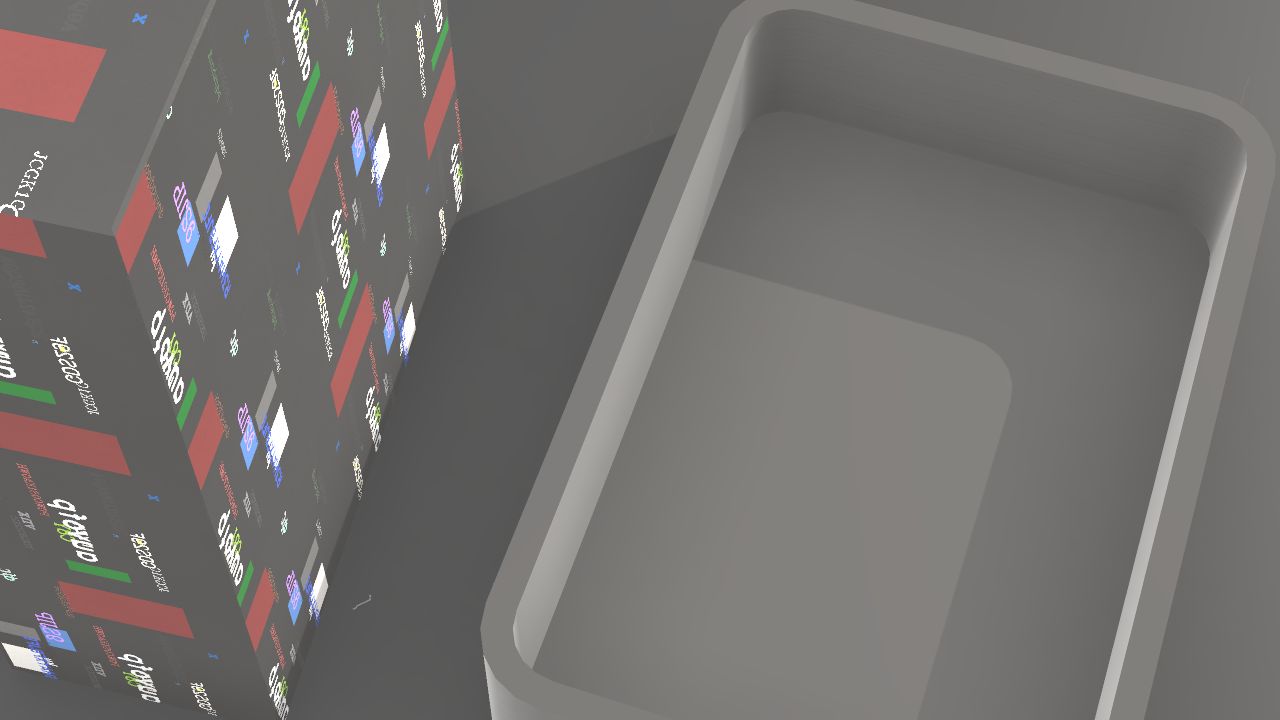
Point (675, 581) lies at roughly 22.4in from the camera.
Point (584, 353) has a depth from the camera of 23.9in.
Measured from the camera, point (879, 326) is 23.9in away.
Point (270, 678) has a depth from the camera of 20.9in.
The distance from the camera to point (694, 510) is 22.8in.
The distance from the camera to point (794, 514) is 22.8in.
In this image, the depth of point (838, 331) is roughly 23.9in.
